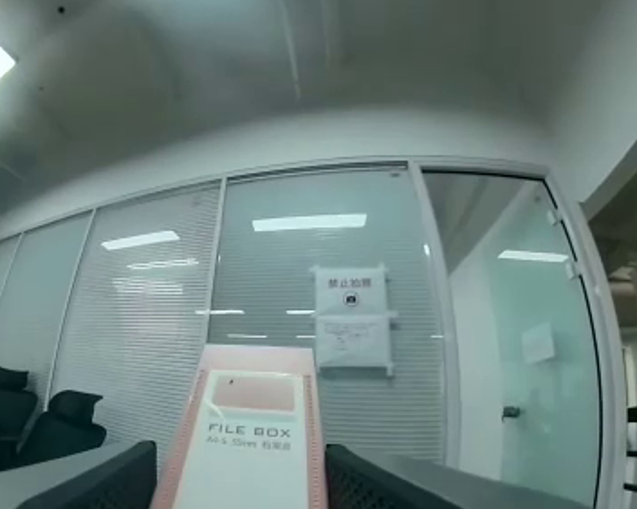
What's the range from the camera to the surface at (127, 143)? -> 201.3 cm.
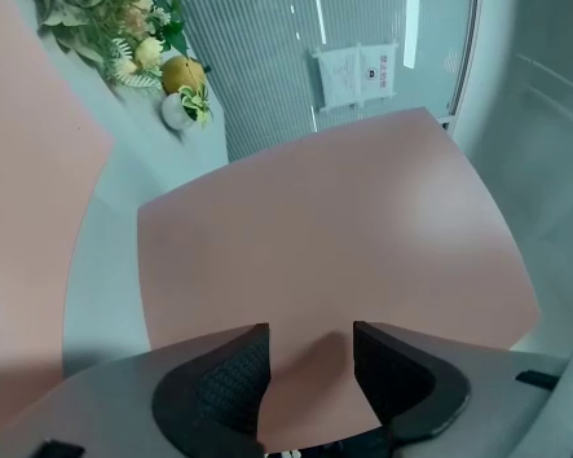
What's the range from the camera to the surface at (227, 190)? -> 16.6 cm.
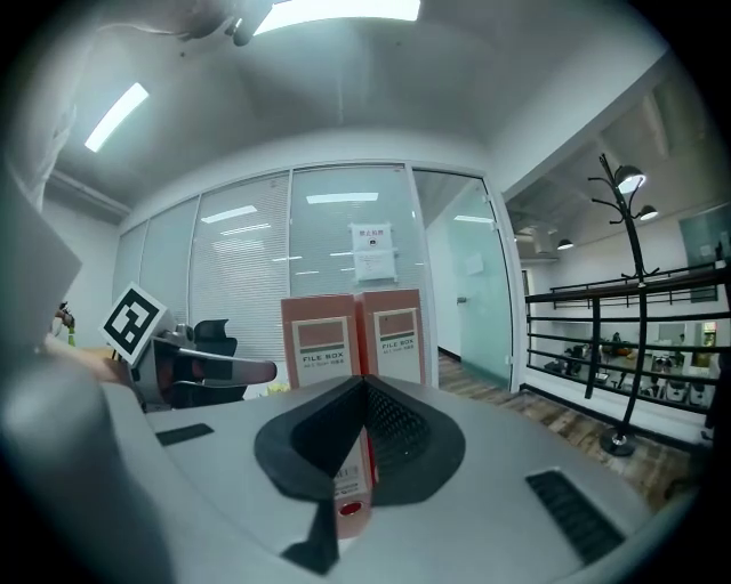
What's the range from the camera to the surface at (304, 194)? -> 137.9 cm.
